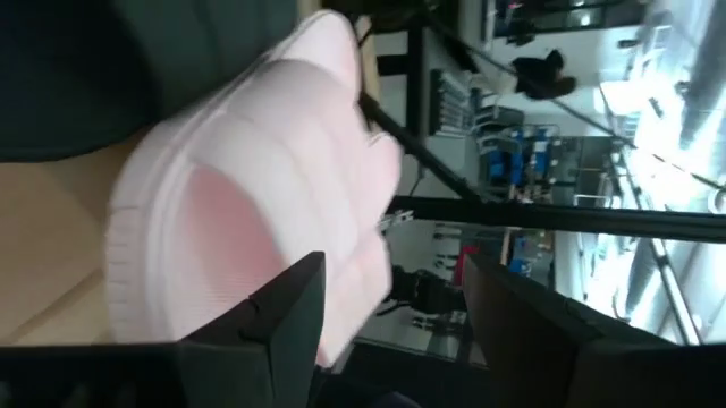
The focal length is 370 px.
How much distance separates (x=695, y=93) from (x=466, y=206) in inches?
174.39

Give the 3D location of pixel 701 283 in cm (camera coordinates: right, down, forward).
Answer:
(298.5, 67.7, 322.8)

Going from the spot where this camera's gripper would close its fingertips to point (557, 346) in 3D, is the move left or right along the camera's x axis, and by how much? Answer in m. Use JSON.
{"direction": "right", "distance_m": 0.024}

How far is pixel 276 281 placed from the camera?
84 millimetres

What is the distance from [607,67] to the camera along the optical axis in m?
4.299

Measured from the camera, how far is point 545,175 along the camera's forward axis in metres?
4.662

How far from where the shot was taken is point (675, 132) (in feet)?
12.580

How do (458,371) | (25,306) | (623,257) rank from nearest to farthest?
(25,306), (458,371), (623,257)

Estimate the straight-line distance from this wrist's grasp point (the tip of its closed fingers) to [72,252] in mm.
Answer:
270

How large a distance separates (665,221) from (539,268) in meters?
4.312

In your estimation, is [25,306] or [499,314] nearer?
[499,314]

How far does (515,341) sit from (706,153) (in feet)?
15.458

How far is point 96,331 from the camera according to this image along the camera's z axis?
11.11 inches

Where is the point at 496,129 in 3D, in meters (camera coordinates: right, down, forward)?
(1.668, -0.999, 4.682)

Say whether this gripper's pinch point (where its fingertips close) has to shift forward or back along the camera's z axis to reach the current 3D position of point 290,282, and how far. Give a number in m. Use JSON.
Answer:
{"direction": "back", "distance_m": 0.026}

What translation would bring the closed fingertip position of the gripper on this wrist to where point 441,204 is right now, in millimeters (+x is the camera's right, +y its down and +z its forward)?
(129, -25, 566)

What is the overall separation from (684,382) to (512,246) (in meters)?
4.858

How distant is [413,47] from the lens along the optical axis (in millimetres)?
878

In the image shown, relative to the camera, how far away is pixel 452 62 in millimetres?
1059

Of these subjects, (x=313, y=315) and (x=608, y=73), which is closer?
(x=313, y=315)

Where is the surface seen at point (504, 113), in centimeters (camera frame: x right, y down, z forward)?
(175.3, -119.1, 463.5)

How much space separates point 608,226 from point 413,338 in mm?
3047

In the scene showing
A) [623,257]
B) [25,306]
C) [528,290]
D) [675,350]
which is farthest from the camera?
[623,257]

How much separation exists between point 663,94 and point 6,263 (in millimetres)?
5291

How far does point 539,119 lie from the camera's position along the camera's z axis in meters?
4.552

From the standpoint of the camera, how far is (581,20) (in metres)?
4.176

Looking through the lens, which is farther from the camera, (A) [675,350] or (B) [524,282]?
(B) [524,282]
